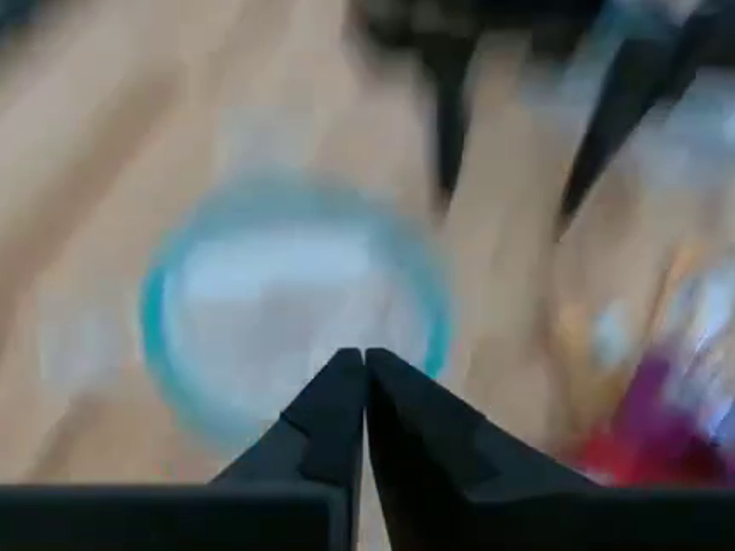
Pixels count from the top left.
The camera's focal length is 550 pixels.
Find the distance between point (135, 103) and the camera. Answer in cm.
Point (135, 103) sits about 39 cm away.
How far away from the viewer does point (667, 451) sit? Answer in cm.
The depth is 27 cm.
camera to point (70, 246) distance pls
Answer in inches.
12 in, roughly.
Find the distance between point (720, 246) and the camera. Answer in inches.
16 in, roughly.
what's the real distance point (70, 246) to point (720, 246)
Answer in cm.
Close to 43 cm.
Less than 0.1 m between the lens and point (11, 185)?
No
